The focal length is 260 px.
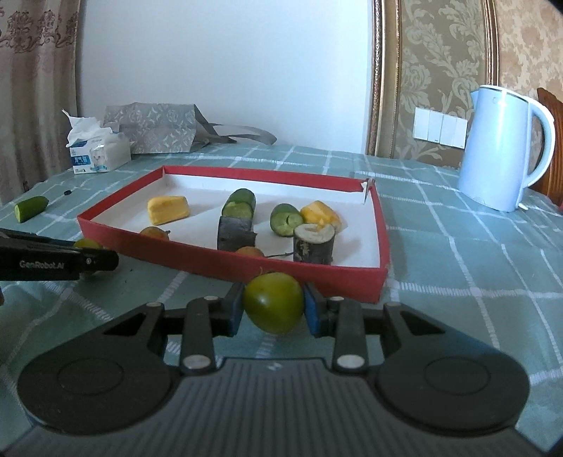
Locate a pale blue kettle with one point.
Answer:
[503, 148]

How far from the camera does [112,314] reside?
16.5 centimetres

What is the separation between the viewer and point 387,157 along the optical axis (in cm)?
66.7

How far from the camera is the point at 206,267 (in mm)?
205

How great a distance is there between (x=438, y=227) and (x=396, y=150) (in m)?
0.436

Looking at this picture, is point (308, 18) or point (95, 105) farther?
point (95, 105)

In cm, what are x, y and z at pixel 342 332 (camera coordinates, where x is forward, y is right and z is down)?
(7.1, 2.1, 3.2)

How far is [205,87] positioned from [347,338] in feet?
2.965

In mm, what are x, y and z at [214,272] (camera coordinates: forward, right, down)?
(205, -47, 40)

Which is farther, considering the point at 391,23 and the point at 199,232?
the point at 391,23

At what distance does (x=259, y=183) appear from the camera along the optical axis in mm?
361

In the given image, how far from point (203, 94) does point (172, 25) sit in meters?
0.314

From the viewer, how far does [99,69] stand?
0.817 metres

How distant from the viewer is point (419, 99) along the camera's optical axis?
0.576m

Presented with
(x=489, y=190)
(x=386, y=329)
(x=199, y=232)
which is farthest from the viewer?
(x=489, y=190)

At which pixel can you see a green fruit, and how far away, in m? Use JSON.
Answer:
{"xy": [273, 302], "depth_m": 0.117}

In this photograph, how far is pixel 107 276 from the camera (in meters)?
0.204

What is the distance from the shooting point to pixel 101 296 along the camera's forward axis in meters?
0.180

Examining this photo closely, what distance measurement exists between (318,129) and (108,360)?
812mm
